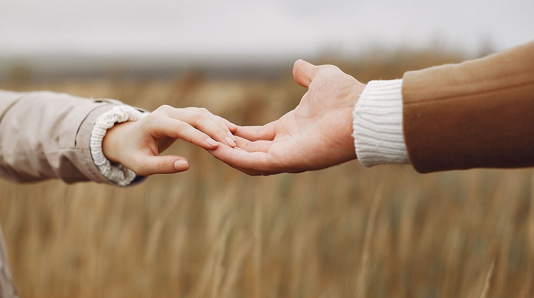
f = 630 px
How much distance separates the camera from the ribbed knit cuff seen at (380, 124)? 74.7 centimetres from the camera.
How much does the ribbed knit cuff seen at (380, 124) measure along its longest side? Somewhere around 9.8 centimetres.
